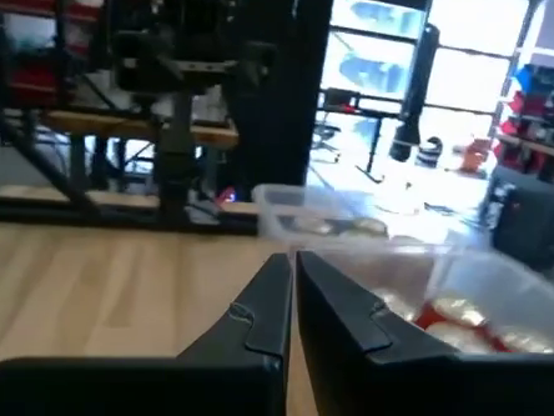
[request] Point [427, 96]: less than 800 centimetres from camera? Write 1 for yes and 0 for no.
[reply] 1
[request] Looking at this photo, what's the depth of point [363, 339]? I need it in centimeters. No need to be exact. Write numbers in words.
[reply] Seven centimetres.
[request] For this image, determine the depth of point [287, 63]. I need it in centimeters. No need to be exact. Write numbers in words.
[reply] One hundred thirty-nine centimetres.
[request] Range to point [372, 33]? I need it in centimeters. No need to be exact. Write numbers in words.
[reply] Three hundred eighty-five centimetres.
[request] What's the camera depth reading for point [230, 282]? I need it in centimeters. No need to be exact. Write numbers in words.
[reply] Sixty-six centimetres.
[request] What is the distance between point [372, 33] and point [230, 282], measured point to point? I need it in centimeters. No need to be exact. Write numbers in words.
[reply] Three hundred seventy-seven centimetres.
